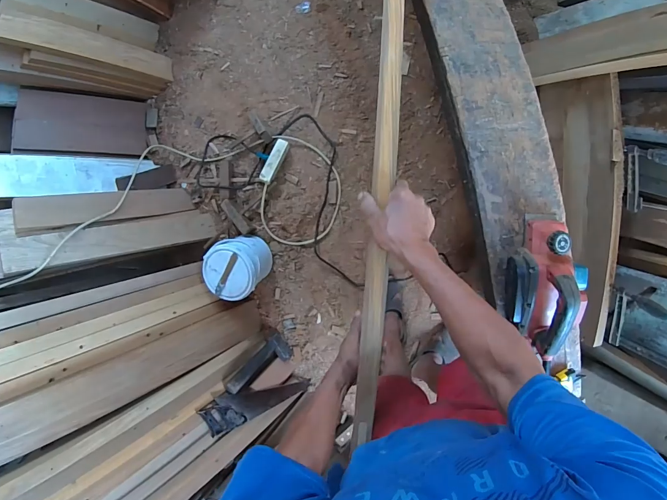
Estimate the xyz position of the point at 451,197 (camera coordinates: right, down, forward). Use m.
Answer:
(0.402, -0.176, 1.238)

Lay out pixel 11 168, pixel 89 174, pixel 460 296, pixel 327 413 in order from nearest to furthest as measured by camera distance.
pixel 460 296, pixel 327 413, pixel 11 168, pixel 89 174

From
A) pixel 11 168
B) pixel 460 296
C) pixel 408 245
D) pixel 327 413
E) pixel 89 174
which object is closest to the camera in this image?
pixel 460 296

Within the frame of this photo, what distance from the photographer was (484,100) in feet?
2.08

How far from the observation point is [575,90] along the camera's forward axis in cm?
83.0

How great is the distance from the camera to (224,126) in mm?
1325

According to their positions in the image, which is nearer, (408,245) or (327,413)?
(408,245)

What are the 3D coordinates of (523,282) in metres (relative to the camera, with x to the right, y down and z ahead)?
(0.334, 0.063, 0.606)

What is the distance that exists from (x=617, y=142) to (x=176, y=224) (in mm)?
1348

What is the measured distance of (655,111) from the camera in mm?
643

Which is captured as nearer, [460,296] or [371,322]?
[460,296]

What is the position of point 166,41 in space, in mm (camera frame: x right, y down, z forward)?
(-724, -866, 1310)

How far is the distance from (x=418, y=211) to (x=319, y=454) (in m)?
0.39

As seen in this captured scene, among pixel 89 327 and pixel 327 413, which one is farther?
pixel 89 327

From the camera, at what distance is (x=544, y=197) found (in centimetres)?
64.5

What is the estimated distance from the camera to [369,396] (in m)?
0.60

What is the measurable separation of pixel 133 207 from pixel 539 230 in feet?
3.73

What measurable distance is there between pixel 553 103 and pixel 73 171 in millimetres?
1529

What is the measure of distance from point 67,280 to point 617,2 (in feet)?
5.67

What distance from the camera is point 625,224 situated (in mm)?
794

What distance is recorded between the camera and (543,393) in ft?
1.09

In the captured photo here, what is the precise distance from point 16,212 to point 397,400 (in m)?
1.06

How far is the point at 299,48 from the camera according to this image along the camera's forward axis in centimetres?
126.7
